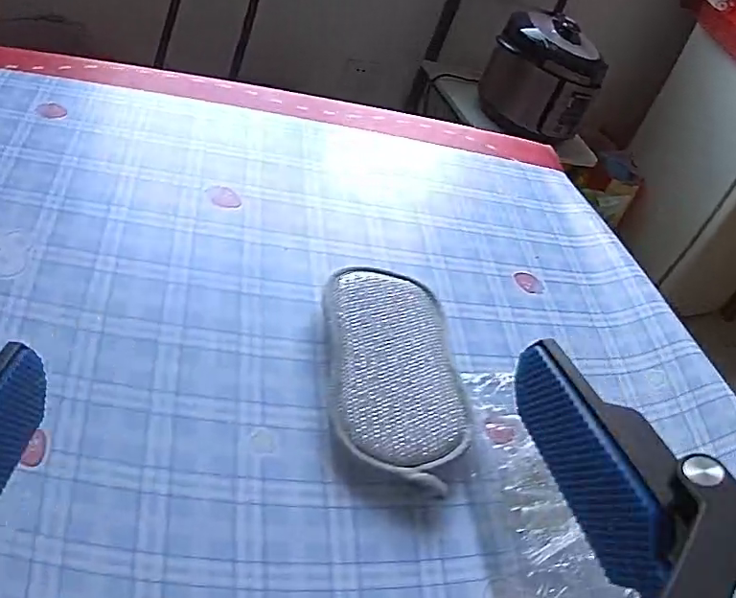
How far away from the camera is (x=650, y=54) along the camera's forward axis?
1678mm

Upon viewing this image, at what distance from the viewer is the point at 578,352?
47.4cm

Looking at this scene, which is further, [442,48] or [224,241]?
[442,48]

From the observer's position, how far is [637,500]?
7.7 centimetres

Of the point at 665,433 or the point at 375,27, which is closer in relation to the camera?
the point at 665,433

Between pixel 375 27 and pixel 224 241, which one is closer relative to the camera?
pixel 224 241

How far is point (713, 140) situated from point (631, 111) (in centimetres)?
43.4

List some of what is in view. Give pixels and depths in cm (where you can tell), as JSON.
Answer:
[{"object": "crumpled clear plastic wrapper", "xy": [546, 540]}, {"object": "grey scrubbing sponge", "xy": [393, 377], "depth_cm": 37.5}, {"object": "bench", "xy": [110, 262], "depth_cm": 37.5}]

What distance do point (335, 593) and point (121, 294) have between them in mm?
229

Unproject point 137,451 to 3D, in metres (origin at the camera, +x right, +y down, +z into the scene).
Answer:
(-0.123, 0.089, 0.302)

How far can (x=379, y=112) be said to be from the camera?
618mm

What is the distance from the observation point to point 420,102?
5.081ft

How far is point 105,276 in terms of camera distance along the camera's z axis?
0.367 meters

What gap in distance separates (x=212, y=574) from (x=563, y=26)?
1320 millimetres

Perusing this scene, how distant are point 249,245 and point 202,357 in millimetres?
108

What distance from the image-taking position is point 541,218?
1.916 ft

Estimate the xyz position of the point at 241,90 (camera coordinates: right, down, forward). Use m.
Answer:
(-0.127, -0.210, 0.563)

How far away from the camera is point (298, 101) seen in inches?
22.88
